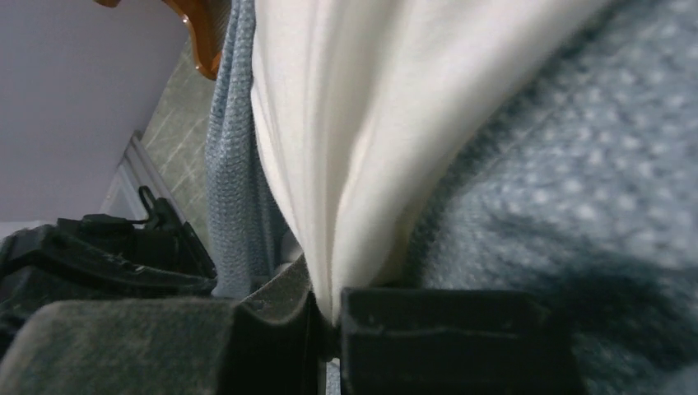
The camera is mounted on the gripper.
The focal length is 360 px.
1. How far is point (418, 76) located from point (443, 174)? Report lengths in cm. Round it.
about 2 centimeters
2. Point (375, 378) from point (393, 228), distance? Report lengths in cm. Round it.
about 5 centimeters
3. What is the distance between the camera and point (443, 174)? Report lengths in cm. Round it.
about 8 centimeters
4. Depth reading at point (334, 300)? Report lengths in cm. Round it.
about 8 centimeters
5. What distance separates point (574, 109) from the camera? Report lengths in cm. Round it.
about 6 centimeters
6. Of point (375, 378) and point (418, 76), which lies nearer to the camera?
point (375, 378)
